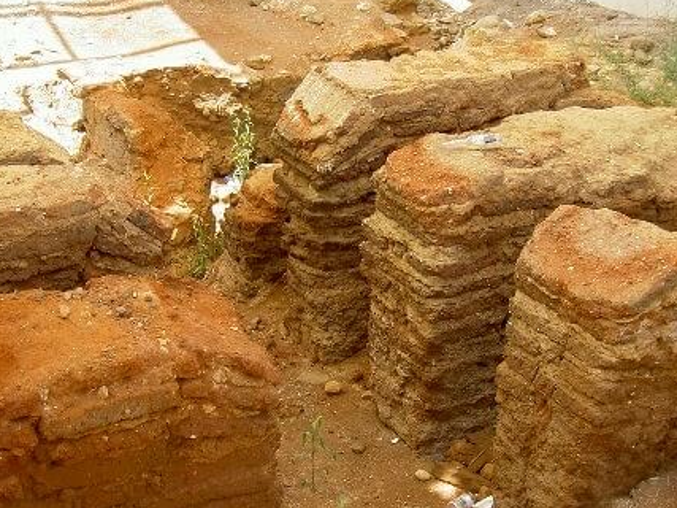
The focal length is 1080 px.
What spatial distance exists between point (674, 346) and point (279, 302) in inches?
140

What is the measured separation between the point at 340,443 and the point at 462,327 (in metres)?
1.13

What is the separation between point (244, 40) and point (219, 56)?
0.70 metres

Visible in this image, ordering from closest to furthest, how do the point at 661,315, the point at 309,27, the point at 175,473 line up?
the point at 175,473, the point at 661,315, the point at 309,27

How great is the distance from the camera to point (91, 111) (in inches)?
375

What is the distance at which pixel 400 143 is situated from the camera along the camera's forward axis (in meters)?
6.85

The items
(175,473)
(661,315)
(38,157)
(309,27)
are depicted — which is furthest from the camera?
(309,27)

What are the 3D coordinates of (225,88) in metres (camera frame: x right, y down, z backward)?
(-1.04, -1.53, -9.98)

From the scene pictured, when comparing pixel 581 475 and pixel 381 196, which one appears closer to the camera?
pixel 581 475

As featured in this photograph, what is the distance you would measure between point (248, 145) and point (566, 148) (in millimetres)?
3760

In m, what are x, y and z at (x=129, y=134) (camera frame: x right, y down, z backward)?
(-1.75, -1.00, -9.01)

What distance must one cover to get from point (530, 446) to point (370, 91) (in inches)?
98.1

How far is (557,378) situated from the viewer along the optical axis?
16.7 ft

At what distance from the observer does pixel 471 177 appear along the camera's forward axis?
19.1 ft

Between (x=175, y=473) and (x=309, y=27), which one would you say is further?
(x=309, y=27)

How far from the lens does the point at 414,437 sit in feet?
20.9

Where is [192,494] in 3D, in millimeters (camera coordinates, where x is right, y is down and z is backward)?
(-550, 905, -4061)

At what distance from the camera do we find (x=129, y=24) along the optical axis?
37.3ft

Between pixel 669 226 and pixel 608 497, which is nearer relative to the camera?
pixel 608 497

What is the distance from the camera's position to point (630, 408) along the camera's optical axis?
493cm

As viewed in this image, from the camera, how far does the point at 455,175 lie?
5.83 metres

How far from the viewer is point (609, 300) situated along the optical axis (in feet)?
15.5

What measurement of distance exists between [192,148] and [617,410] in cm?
545
